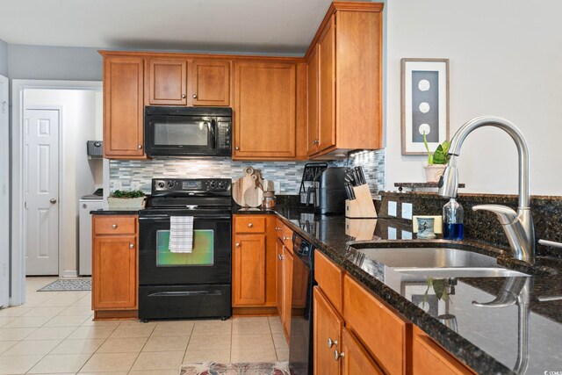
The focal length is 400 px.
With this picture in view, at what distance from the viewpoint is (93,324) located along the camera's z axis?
3.10 meters

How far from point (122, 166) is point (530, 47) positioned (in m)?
3.29

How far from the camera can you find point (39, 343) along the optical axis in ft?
8.90

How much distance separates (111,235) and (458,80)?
9.01 feet

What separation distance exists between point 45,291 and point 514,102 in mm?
4435

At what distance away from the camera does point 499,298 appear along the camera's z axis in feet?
2.47

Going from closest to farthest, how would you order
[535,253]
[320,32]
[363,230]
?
[535,253] < [363,230] < [320,32]

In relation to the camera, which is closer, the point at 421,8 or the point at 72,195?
the point at 421,8

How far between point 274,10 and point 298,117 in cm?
96

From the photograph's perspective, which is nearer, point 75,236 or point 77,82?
point 77,82

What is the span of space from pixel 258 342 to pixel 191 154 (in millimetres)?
1654

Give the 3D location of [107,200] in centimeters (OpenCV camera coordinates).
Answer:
(-149, 11, 342)

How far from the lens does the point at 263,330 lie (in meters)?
2.99

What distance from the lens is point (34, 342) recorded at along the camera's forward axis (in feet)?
9.01

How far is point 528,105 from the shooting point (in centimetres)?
221

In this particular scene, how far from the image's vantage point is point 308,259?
5.76 ft

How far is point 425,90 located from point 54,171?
428 centimetres

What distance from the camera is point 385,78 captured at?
2486 millimetres

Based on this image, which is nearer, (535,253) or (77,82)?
(535,253)

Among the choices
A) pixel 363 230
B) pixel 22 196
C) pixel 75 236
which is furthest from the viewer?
pixel 75 236

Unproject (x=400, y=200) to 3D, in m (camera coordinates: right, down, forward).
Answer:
(0.69, 0.08, 2.28)

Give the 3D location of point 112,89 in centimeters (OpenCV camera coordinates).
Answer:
(-145, -85, 342)

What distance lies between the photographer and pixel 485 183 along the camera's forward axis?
232 cm
